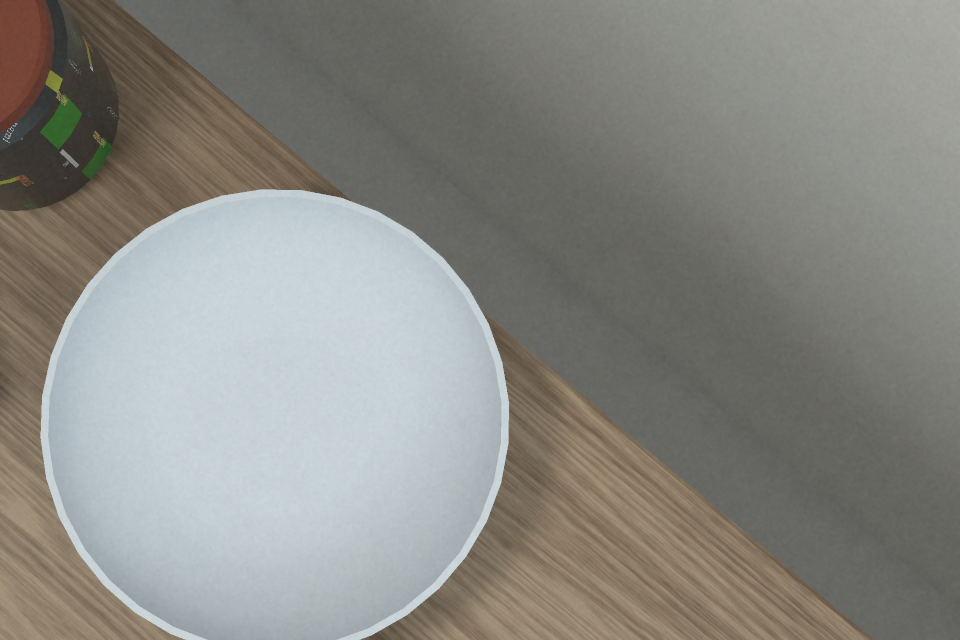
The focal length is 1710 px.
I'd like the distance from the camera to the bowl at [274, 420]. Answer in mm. 726mm or so.
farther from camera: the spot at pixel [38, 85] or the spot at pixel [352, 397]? The spot at pixel [352, 397] is the farther one.
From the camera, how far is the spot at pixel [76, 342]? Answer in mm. About 693mm from the camera.
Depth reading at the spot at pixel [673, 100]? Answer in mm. I'd estimate 875mm.
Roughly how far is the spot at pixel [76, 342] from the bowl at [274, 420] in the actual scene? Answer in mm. Approximately 90mm.
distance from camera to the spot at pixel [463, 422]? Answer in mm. About 711mm from the camera.
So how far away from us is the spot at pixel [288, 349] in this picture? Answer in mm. Estimated at 729mm.
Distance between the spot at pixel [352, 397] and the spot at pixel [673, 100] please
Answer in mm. 257mm
